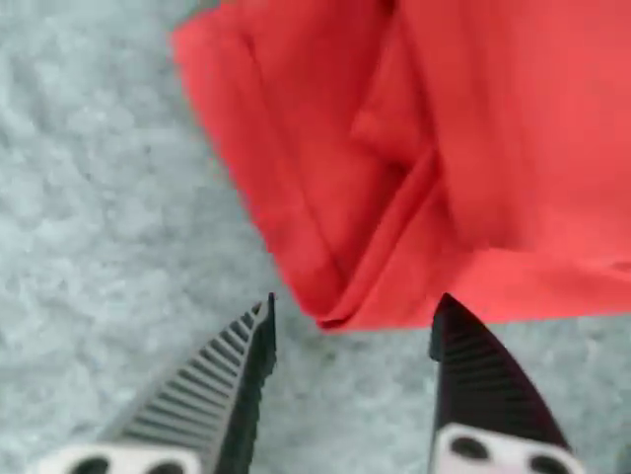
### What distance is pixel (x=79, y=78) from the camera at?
about 11.9 cm

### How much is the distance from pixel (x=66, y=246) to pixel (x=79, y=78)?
about 5.3 cm

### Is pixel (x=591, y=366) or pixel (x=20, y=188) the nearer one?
pixel (x=20, y=188)

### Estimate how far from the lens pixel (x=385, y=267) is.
about 13.6 cm

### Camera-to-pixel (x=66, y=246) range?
about 14.2 cm

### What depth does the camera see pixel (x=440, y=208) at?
about 13.0 cm

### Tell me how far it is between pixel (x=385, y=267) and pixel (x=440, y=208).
about 2.4 cm

